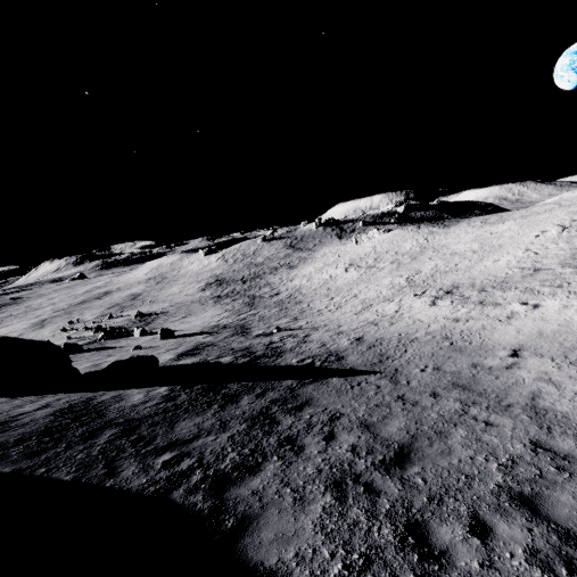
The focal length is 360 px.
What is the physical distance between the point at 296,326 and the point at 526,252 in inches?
974

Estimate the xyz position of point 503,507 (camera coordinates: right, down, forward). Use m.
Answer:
(3.78, 3.84, 6.05)

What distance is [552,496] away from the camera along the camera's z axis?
20.2 ft

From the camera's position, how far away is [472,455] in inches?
304

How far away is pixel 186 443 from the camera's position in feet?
31.6

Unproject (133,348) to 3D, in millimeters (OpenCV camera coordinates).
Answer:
(-11818, 4706, 28717)

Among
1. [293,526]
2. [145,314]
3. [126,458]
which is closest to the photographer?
[293,526]

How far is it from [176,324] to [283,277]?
31.8 meters

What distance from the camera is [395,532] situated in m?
5.78

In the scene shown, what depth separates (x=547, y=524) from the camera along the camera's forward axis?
555 cm

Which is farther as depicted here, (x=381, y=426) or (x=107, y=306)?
(x=107, y=306)

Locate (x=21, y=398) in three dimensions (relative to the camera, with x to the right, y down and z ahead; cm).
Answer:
(-1079, 451, 1537)

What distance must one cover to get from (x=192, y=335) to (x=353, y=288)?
844 inches

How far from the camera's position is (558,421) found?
865cm

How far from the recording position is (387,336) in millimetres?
19777

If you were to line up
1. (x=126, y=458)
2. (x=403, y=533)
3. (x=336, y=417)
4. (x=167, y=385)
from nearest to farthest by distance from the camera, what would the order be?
(x=403, y=533), (x=126, y=458), (x=336, y=417), (x=167, y=385)

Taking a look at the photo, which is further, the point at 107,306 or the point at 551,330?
the point at 107,306

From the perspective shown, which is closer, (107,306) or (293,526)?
(293,526)

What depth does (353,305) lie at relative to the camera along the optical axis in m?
36.5

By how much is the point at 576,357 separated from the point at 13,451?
17.4 meters

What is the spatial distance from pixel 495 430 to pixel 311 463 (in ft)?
15.4

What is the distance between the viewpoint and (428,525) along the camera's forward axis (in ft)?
19.2

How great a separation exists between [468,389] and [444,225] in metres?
60.3
